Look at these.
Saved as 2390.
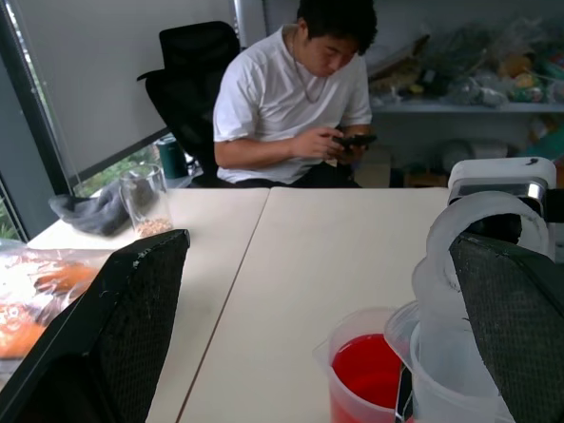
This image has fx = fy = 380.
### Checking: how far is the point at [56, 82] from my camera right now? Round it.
101 cm

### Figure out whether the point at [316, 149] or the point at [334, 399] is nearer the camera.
the point at [334, 399]

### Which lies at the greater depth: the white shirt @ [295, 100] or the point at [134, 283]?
the white shirt @ [295, 100]

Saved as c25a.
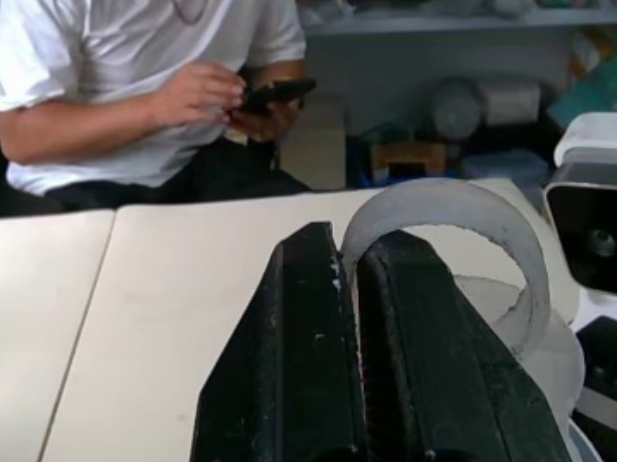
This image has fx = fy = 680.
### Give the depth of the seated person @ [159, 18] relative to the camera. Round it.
97 cm

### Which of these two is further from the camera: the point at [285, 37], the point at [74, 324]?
the point at [285, 37]

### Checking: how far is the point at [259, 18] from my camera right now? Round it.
109 cm

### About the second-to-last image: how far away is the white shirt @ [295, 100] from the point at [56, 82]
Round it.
66 cm

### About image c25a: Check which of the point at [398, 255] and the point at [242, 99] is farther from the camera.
the point at [242, 99]

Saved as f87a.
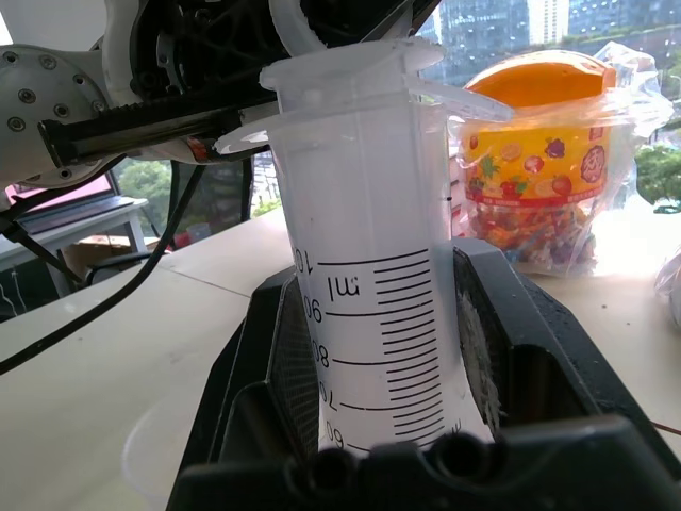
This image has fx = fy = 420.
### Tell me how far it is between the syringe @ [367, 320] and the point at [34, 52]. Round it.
17 cm

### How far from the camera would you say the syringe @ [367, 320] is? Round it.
8 cm

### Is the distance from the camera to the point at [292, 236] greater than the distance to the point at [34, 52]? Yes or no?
no

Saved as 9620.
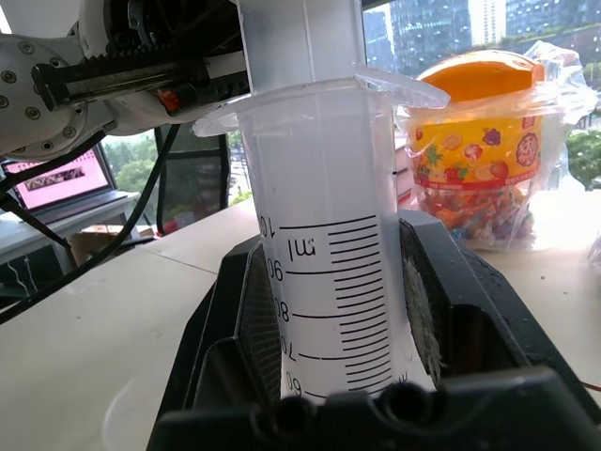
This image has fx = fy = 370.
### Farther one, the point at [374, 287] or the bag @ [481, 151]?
the bag @ [481, 151]

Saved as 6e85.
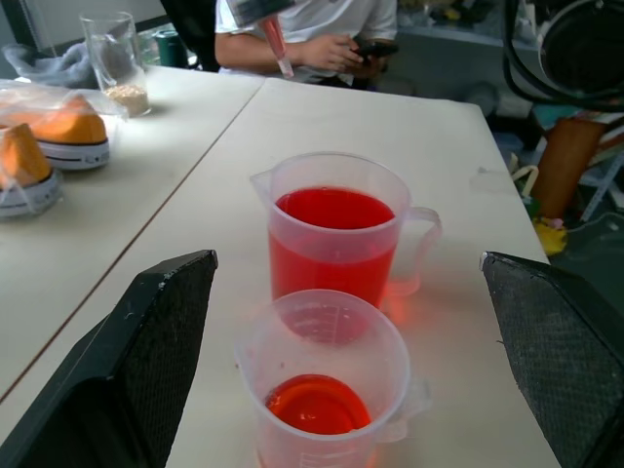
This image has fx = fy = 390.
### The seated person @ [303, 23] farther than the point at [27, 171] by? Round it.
66 cm

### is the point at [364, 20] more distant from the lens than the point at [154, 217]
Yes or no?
yes

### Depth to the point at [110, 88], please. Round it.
52 cm

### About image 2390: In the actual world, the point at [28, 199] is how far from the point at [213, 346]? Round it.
96 cm

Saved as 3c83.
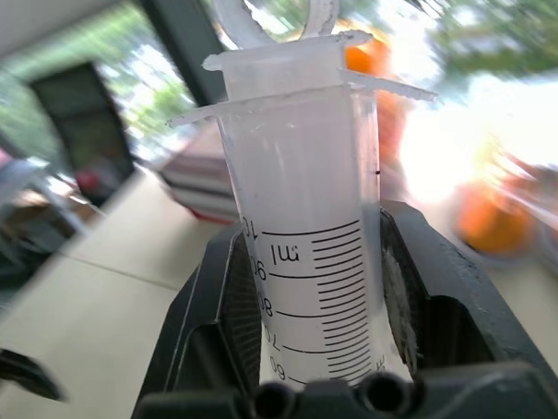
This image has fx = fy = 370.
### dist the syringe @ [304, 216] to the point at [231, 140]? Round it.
2 cm

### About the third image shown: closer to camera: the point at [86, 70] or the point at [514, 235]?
the point at [86, 70]

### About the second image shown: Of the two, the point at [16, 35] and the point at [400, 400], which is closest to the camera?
the point at [400, 400]

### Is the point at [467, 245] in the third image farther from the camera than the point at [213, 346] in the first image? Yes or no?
no

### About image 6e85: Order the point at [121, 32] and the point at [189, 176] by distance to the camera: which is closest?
the point at [189, 176]

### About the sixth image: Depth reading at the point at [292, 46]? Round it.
7 cm

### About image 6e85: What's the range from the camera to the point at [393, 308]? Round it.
30 cm

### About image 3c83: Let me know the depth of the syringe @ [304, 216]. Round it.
8 cm

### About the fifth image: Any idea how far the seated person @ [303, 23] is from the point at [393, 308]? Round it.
92 cm

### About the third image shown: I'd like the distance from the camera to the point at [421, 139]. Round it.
8 cm

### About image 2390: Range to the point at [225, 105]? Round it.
108 cm

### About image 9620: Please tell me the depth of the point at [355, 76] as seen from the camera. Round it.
8 cm

